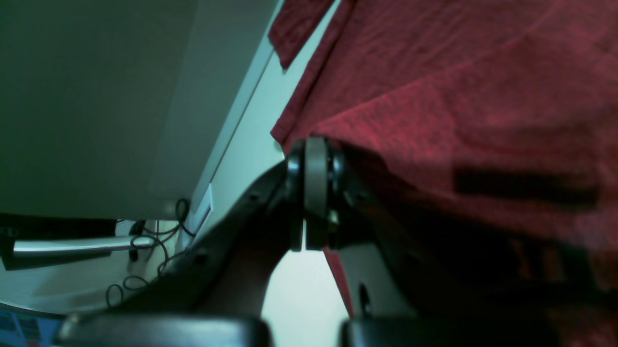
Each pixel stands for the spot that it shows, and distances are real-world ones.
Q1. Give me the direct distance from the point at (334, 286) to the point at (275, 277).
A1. approximately 11.0cm

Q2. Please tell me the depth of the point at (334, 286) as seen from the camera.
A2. approximately 23.0cm

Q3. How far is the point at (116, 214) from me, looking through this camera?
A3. approximately 62.0cm

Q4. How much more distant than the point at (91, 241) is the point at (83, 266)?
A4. approximately 46.9cm

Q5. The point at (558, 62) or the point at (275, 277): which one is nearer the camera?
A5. the point at (558, 62)

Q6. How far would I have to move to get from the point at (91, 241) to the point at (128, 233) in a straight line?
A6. approximately 15.6cm

